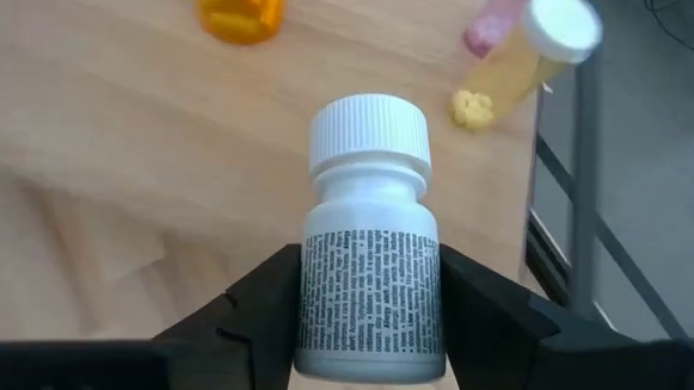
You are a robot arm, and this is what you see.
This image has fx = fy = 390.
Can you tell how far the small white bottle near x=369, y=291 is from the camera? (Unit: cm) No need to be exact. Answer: The camera is 8 cm from the small white bottle near x=369, y=291.
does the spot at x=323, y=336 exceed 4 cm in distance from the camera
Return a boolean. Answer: true
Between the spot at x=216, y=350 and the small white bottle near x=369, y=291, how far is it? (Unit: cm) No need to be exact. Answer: roughly 4 cm
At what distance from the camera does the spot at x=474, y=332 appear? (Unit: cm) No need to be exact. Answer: Somewhere near 8 cm.
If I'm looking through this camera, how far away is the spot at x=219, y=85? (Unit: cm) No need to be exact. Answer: About 16 cm.
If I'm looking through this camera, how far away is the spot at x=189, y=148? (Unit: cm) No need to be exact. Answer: Depth: 15 cm.
